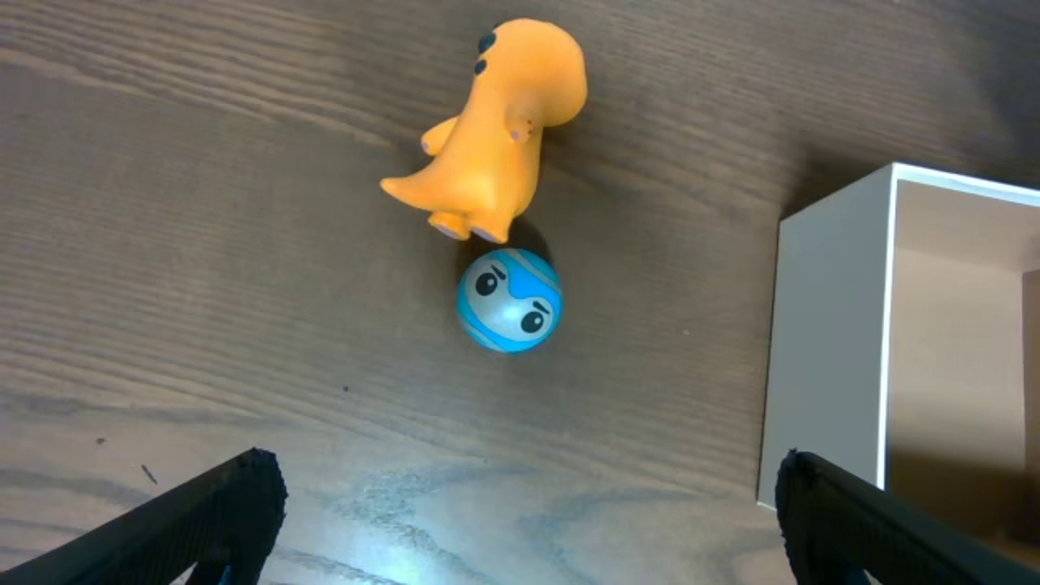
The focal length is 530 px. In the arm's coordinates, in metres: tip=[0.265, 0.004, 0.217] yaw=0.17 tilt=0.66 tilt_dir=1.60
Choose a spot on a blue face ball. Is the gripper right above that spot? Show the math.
Blue face ball: at (511, 298)
Spot straight below the gripper: (478, 422)
Offset right in the picture ≈ 0.012 m
Offset up in the picture ≈ 0.065 m
Picture right, in the arm's axes = (cos(yaw), sin(yaw)) = (cos(0.17), sin(0.17)) = (0.986, 0.169)
Picture up, in the arm's axes = (-sin(yaw), cos(yaw)) = (-0.169, 0.986)
Move = offset right * picture right + offset up * picture up = 0.012 * (0.986, 0.169) + 0.065 * (-0.169, 0.986) = (0.001, 0.066) m
Target = tip + move = (0.265, 0.004) + (0.001, 0.066) = (0.266, 0.070) m
Distance to move = sqrt(0.001^2 + 0.066^2) = 0.066 m
Lined up (within 0.02 m)? 0.066 >= 0.02, so no
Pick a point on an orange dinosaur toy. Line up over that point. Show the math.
Orange dinosaur toy: at (475, 186)
Spot straight below the gripper: (478, 422)
Offset right in the picture ≈ -0.008 m
Offset up in the picture ≈ 0.125 m
Picture right, in the arm's axes = (cos(yaw), sin(yaw)) = (cos(0.17), sin(0.17)) = (0.986, 0.169)
Picture up, in the arm's axes = (-sin(yaw), cos(yaw)) = (-0.169, 0.986)
Move = offset right * picture right + offset up * picture up = -0.008 * (0.986, 0.169) + 0.125 * (-0.169, 0.986) = (-0.029, 0.122) m
Target = tip + move = (0.265, 0.004) + (-0.029, 0.122) = (0.236, 0.126) m
Distance to move = sqrt((-0.029)^2 + 0.122^2) = 0.125 m
Lined up before the move (within 0.02 m)? 0.125 >= 0.02, so no
